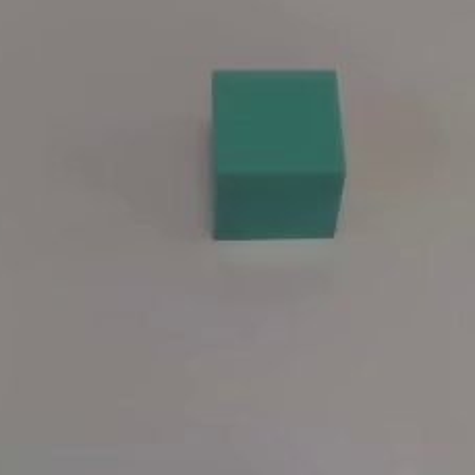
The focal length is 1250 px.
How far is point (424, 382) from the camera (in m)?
0.36
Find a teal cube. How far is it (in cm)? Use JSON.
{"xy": [281, 160], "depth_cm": 35.7}
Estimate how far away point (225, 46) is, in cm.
43.6
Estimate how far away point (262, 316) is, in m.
0.37
